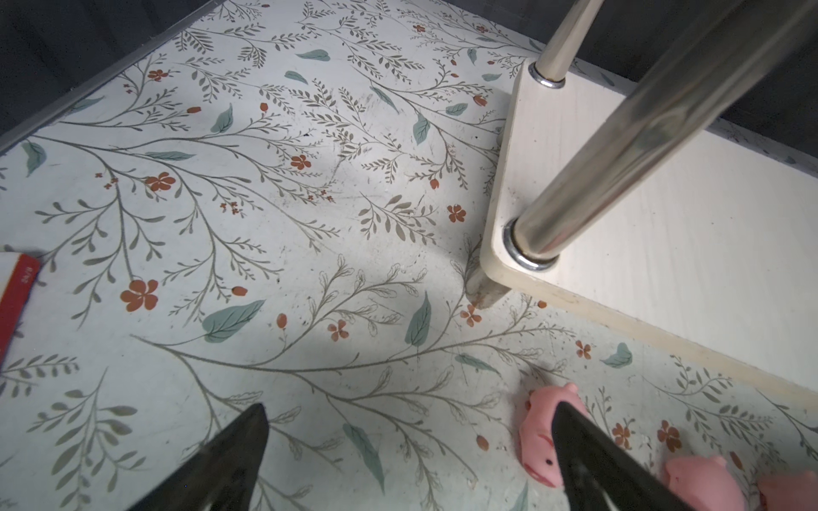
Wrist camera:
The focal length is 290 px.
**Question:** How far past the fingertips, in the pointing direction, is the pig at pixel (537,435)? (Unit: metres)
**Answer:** About 0.032 m, forward only.

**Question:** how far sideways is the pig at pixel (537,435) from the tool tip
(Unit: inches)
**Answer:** Should be 2.7 in right.

